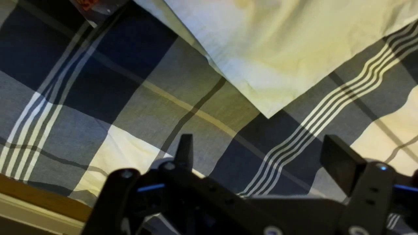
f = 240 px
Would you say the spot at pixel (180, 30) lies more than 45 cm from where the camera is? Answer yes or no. no
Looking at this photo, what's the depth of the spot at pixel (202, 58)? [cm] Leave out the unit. 28.6
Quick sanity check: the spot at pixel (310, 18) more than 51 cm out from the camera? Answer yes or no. no
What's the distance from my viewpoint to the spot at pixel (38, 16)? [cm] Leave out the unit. 25.2
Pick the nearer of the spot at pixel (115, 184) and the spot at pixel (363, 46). spot at pixel (115, 184)
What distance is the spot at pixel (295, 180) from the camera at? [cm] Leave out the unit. 39.5
